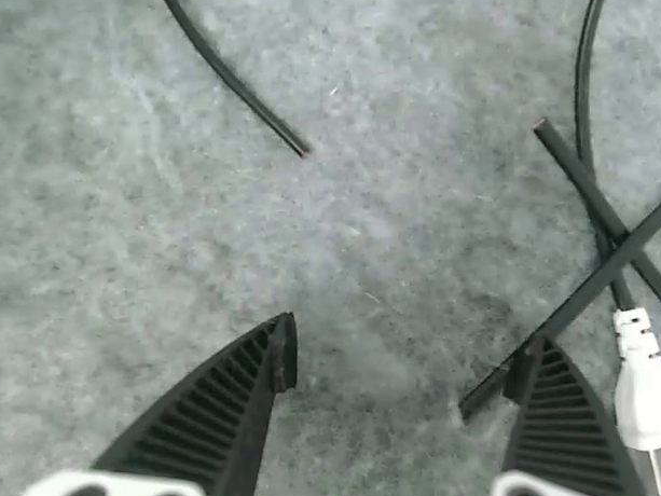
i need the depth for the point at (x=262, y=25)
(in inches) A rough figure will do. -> roughly 6 in
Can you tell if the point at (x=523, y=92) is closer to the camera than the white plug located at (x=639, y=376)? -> no
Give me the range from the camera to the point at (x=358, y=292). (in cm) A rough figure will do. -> roughly 14 cm
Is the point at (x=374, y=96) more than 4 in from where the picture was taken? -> yes
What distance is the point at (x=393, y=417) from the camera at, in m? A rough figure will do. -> roughly 0.14 m
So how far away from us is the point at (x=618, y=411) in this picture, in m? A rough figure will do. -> roughly 0.14 m
